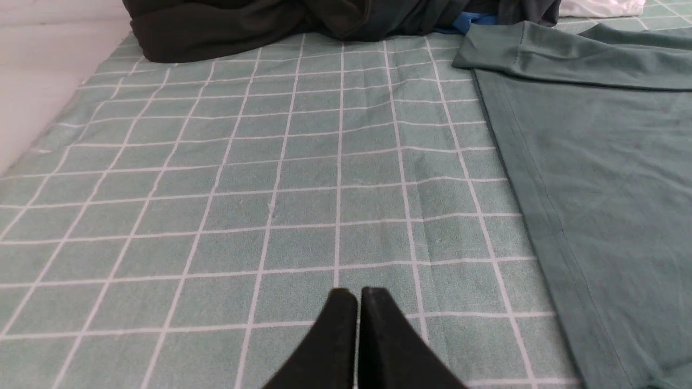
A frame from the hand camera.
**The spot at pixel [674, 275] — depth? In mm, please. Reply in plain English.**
That's 278 mm.

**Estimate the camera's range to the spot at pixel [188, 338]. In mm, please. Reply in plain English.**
Close to 272 mm.

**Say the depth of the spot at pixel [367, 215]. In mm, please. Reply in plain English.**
The depth is 339 mm.

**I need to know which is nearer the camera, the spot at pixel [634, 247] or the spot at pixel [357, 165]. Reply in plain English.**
The nearer one is the spot at pixel [634, 247].

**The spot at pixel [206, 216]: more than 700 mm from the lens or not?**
no

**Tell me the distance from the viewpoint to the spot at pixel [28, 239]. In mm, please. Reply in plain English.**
Depth: 348 mm.

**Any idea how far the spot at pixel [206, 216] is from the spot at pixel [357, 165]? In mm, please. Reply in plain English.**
They're about 121 mm apart.

